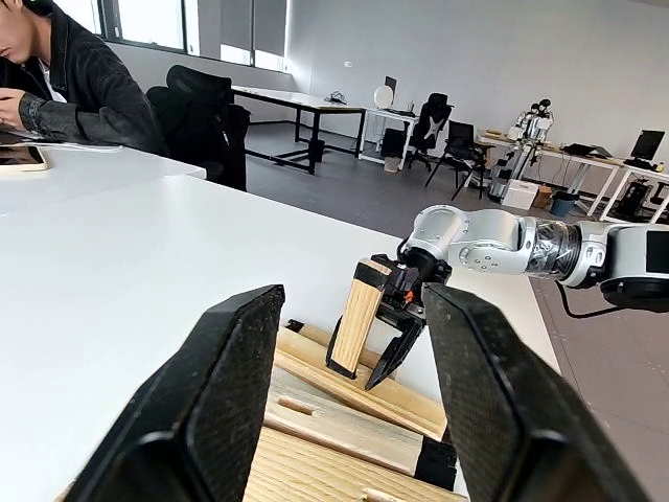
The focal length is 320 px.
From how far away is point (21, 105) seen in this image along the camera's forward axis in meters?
0.75

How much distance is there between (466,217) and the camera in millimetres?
342

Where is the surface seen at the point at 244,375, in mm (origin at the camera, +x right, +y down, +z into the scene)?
(-22, 23, 69)

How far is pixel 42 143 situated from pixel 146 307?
74.3cm

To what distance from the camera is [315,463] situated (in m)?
0.22

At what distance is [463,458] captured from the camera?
71 millimetres

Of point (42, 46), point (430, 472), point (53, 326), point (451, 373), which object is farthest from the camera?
point (42, 46)

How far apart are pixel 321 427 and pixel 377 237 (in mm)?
465

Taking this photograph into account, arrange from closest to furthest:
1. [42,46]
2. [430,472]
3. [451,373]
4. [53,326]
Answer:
[451,373] < [430,472] < [53,326] < [42,46]

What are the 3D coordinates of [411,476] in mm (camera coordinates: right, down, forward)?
(48, 146, 225)

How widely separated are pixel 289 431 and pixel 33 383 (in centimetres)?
22.2

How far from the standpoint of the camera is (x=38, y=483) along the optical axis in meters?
0.20

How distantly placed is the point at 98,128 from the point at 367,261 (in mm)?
932

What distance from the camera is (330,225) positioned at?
68.0 centimetres

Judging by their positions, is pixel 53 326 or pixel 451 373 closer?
pixel 451 373

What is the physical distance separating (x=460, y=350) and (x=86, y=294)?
0.44 metres

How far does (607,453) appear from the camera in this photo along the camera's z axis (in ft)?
0.15

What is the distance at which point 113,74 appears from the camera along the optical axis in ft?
2.64

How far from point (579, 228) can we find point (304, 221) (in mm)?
485

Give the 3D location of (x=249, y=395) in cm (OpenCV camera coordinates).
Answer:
(-2.2, 2.9, 7.2)

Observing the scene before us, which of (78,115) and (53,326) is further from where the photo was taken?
(78,115)

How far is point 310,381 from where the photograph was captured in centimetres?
28.7
